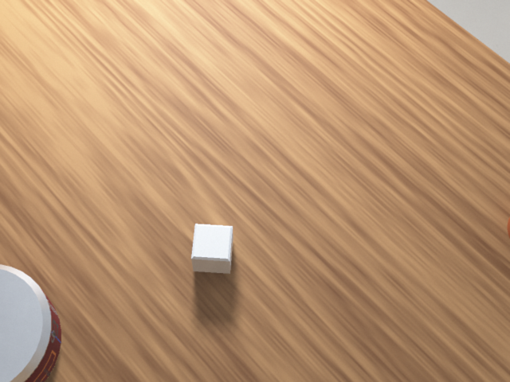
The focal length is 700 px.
What's the straight distance from the cube @ (x=212, y=248) over to point (x=263, y=201)? [m] No need to be exact. Answer in a sentence. Answer: The cube @ (x=212, y=248) and point (x=263, y=201) are 0.06 m apart.
Estimate the distance from the camera to the cube @ (x=212, y=248). [m] No need to be exact. Answer in a sentence. Answer: The photo places the cube @ (x=212, y=248) at a depth of 0.44 m.
Tell me how much more distant point (x=347, y=88) is than point (x=26, y=276). [m] No need to be exact. Answer in a sentence. Answer: How much farther point (x=347, y=88) is than point (x=26, y=276) from the camera: 0.11 m.
What's the range from the camera to point (x=185, y=103)? [m] No need to be exact. Answer in a sentence. Answer: Judging by eye, point (x=185, y=103) is 0.52 m from the camera.
Tell me how far into the scene point (x=29, y=286) sits, measured from the camera. [m] No need to be exact. Answer in a sentence. Answer: The camera depth at point (x=29, y=286) is 0.42 m.
How far is point (x=143, y=68) from me, looking through this camera? [m] No need to be exact. Answer in a sentence. Answer: The camera sees point (x=143, y=68) at a depth of 0.54 m.
Could you tell me how far apart point (x=347, y=88) and point (x=16, y=323) really are? [m] No need to be exact. Answer in a sentence. Answer: The 3D distance between point (x=347, y=88) and point (x=16, y=323) comes to 0.29 m.
